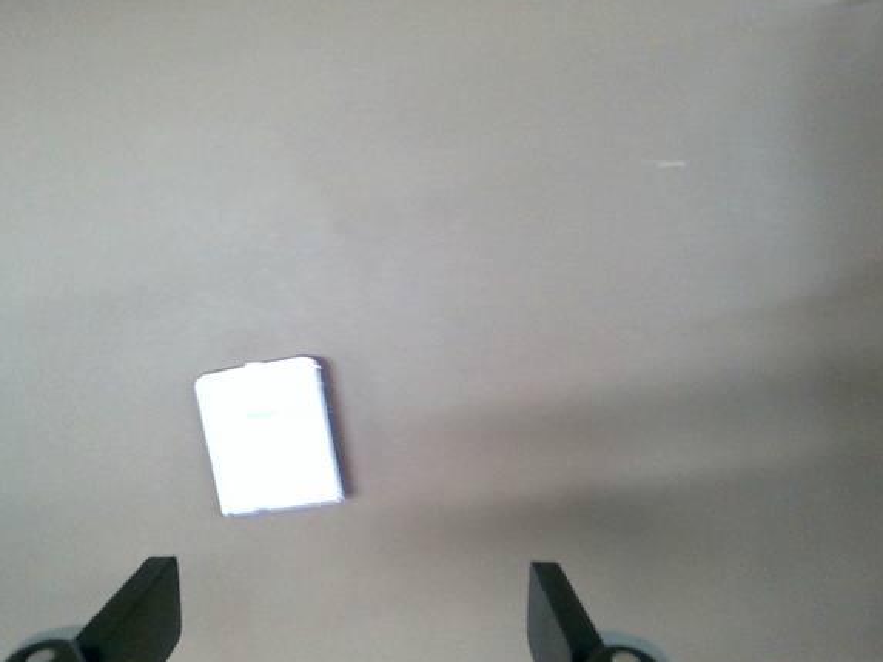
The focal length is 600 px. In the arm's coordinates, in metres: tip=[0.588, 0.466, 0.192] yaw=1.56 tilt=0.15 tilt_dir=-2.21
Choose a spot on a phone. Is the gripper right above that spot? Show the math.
Phone: at (262, 410)
Spot straight below the gripper: (416, 450)
Error right in the picture ≈ -0.093 m
Error up in the picture ≈ 0.025 m
Picture right, in the arm's axes = (cos(yaw), sin(yaw)) = (cos(1.56), sin(1.56)) = (0.011, 1.000)
Picture up, in the arm's axes = (-sin(yaw), cos(yaw)) = (-1.000, 0.011)
Move = error right × picture right + error up × picture up = -0.093 × (0.011, 1.000) + 0.025 × (-1.000, 0.011) = (-0.026, -0.093) m
Target = tip + move = (0.588, 0.466) + (-0.026, -0.093) = (0.562, 0.373) m
Distance to move = √((-0.026)² + (-0.093)²) = 0.097 m
Lined up (within 0.02 m)? 0.097 ≥ 0.02, so no
